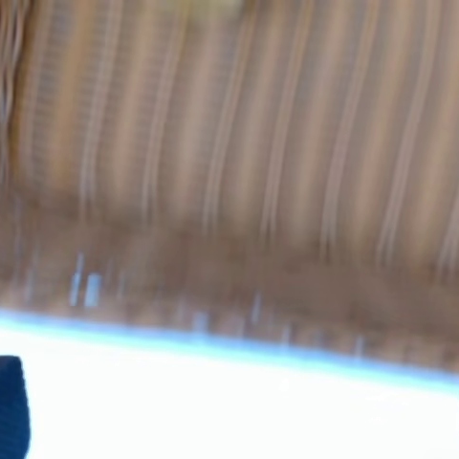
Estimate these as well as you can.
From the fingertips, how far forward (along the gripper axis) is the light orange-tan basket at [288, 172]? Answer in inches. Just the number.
5.5
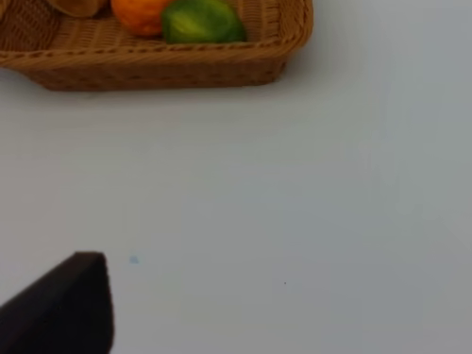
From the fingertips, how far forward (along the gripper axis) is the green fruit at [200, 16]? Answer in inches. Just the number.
16.1
